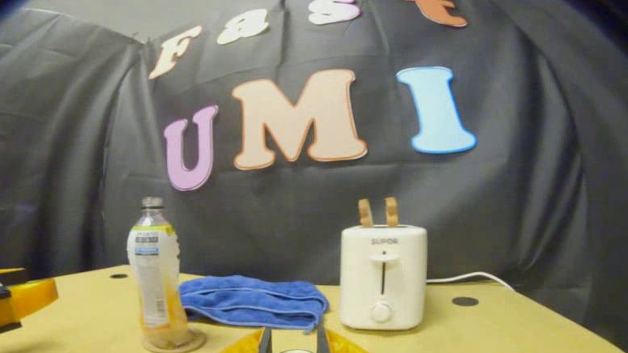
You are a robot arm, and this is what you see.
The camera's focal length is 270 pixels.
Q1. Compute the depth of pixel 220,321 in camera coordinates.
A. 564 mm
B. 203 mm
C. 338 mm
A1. C.

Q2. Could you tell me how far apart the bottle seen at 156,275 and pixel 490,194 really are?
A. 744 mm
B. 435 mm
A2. A.

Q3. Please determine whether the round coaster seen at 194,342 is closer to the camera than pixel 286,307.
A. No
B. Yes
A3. B.

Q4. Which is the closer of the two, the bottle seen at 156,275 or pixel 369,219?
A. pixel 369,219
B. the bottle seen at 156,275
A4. B.

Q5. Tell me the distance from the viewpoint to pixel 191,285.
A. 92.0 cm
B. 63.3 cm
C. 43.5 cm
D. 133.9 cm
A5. C.

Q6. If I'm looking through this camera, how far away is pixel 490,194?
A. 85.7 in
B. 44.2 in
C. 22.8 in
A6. C.

